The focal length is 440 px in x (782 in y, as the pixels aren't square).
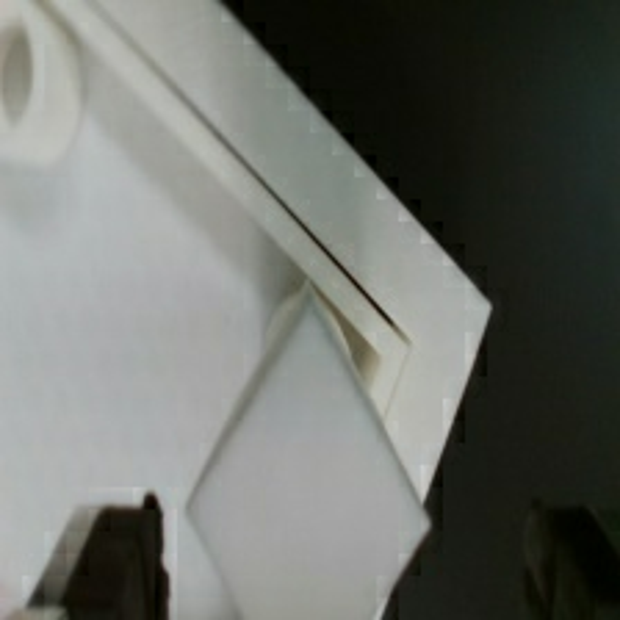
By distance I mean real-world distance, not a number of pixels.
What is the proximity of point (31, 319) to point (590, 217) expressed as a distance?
0.220 meters

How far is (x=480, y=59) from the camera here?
0.171 m

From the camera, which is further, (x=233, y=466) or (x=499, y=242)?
(x=499, y=242)

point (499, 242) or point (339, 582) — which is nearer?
point (339, 582)

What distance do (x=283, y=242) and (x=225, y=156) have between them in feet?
0.079

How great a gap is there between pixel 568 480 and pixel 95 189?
20.0 centimetres

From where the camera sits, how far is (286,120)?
14.1 cm

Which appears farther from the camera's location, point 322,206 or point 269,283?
point 269,283

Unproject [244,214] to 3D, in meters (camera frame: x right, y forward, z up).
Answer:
(-0.027, 0.166, 0.019)

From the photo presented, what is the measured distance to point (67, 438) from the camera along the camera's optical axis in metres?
0.169

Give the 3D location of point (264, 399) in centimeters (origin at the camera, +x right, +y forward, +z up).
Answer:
(-0.9, 8.1, -1.0)

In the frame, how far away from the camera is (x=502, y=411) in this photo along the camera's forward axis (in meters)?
0.180

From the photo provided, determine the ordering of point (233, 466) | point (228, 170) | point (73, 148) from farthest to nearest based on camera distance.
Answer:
point (73, 148) > point (228, 170) > point (233, 466)

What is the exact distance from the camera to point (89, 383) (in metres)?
0.168

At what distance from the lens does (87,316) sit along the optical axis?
16.6 centimetres

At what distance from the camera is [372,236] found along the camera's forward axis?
0.475 feet

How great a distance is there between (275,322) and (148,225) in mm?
53

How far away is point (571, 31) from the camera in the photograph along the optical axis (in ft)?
0.564

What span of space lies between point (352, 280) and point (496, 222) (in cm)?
6.7

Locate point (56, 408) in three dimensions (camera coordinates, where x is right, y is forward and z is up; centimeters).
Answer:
(-9.9, 16.8, -2.2)

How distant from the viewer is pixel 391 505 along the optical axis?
8.3cm

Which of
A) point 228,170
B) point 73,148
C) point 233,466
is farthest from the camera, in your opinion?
point 73,148

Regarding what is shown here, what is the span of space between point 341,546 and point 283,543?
0.036ft
